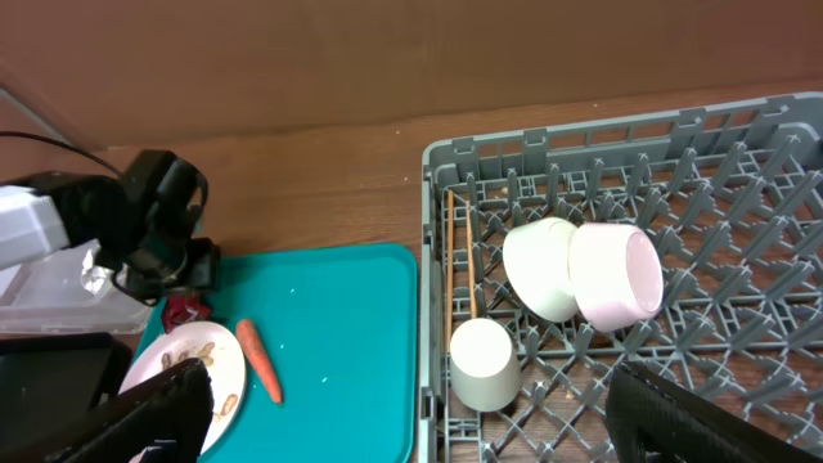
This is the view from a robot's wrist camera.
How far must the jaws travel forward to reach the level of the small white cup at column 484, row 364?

21.9 cm or so.

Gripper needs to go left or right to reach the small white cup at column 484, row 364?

For the small white cup at column 484, row 364, it's right.

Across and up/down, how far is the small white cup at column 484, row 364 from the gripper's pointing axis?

It's 6.7 cm right and 19.4 cm down in the gripper's frame.

